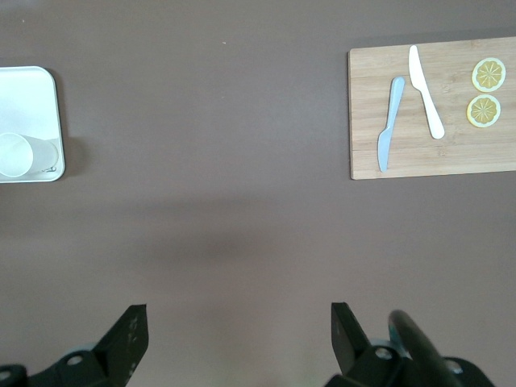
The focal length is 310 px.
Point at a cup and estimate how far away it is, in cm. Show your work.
Location: (26, 160)
Opposite edges: (29, 136), (29, 173)
Size in pixels = 173 - 136 = 37 px
Real size: about 6.6 cm
Depth = focal length * real size / size in pixels = 310 * 6.6 / 37 = 55.3 cm
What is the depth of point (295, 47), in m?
0.577
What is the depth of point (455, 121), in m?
0.575
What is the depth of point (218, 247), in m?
0.631
